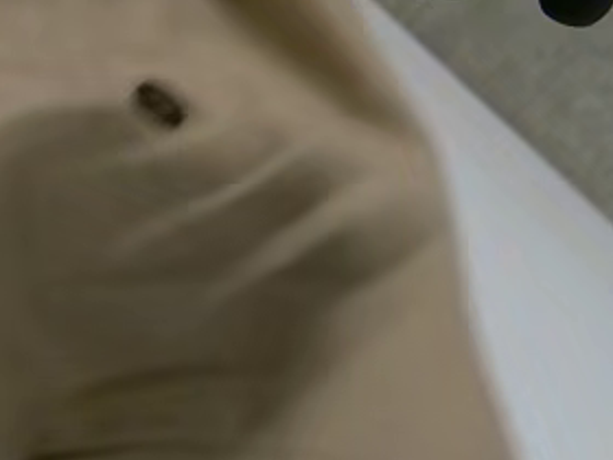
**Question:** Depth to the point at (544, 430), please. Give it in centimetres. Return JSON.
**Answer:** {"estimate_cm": 36.2}

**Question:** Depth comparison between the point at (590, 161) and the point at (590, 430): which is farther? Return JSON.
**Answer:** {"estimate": "point at (590, 161)"}

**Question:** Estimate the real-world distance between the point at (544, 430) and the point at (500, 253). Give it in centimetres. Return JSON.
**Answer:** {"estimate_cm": 14.4}

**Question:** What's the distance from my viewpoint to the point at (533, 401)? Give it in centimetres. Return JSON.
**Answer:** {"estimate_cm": 37.5}

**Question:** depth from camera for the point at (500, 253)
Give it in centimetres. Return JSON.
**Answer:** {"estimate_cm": 48.8}

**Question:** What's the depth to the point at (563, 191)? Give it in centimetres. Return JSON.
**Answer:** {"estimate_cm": 69.4}

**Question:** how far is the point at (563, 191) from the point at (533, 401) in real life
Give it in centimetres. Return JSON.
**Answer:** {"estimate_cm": 34.9}

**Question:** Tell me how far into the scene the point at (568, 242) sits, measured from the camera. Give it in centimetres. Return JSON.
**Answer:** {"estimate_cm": 59.3}

